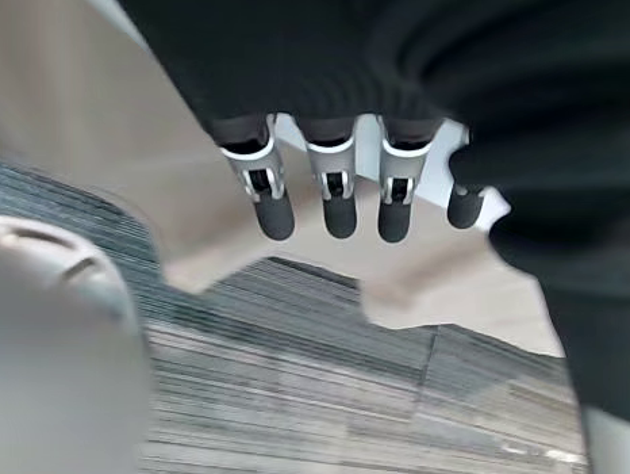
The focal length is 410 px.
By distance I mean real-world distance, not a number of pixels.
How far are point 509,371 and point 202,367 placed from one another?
52.5 cm

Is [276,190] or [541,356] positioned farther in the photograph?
[541,356]

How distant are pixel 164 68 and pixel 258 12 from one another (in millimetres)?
28

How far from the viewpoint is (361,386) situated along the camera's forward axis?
0.584m

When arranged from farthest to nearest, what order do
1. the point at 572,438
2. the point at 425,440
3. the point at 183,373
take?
the point at 572,438 → the point at 425,440 → the point at 183,373

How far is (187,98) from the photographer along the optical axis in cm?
9.4

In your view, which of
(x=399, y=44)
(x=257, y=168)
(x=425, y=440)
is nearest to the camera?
(x=399, y=44)

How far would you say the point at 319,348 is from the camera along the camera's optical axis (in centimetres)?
56.1

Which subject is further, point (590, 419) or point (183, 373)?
point (183, 373)

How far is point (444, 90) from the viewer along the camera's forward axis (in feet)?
0.212

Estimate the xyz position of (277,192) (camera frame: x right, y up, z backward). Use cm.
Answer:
(-1.2, 1.4, -14.0)

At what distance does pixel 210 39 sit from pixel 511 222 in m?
0.062

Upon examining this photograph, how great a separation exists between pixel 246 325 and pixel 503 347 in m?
0.454

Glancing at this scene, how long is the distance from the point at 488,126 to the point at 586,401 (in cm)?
5.1

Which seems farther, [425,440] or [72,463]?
[425,440]

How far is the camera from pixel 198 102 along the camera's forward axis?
0.309 ft

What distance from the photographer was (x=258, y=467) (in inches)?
21.19

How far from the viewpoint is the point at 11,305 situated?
5.48 inches

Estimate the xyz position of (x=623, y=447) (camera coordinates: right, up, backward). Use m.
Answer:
(0.052, -0.035, -0.062)

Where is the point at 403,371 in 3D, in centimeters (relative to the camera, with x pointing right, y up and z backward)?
(13.7, -20.8, -60.9)

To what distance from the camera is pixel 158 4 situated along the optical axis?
0.071 meters

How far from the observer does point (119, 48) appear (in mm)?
154
